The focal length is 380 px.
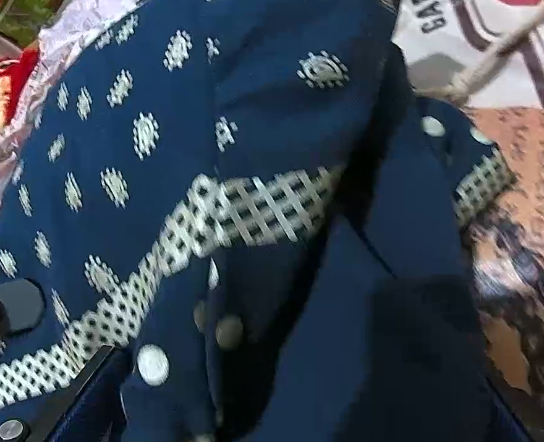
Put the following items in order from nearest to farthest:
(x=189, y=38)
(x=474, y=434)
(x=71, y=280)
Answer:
(x=474, y=434), (x=189, y=38), (x=71, y=280)

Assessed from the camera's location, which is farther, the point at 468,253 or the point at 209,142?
the point at 468,253

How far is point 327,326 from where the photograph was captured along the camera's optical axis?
3.43 inches

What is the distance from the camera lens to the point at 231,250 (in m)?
0.083

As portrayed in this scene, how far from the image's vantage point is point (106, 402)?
85 millimetres

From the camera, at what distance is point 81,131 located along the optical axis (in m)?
0.116

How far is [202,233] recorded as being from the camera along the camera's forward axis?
0.083 metres

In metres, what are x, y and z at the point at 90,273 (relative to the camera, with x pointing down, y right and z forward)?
(0.016, -0.058, 0.110)

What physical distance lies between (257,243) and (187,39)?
0.190 ft

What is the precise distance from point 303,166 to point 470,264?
0.224 ft

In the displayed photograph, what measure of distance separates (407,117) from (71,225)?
0.362 feet

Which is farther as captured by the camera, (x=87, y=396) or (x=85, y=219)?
(x=85, y=219)

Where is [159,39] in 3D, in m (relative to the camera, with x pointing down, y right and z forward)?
(-0.053, -0.033, 0.098)

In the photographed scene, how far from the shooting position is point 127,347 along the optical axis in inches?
4.10

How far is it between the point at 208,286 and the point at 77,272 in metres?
0.059

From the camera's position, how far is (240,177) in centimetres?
8.4

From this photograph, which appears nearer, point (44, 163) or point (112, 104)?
point (112, 104)

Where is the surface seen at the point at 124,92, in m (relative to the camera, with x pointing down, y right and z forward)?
(-0.039, -0.045, 0.105)

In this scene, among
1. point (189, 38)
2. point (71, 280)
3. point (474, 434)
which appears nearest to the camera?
point (474, 434)

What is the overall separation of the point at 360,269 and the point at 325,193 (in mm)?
20

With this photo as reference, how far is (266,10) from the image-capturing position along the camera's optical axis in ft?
0.275

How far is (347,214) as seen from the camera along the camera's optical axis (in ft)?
0.323

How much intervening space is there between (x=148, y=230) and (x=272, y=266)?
36 millimetres
